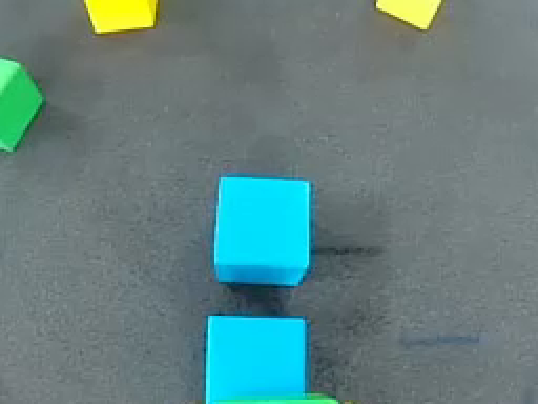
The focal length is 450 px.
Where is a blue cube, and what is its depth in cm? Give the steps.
Location: (261, 245)
Edges: (217, 231), (309, 231)
Apparent span = 309 - 217 = 92 px
Physical span ≈ 2.9 cm
Distance = focal length × physical span / apparent span = 450 × 2.9 / 92 = 14.2 cm
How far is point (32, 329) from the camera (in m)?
0.15
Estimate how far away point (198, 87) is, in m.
0.19
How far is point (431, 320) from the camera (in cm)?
16.9
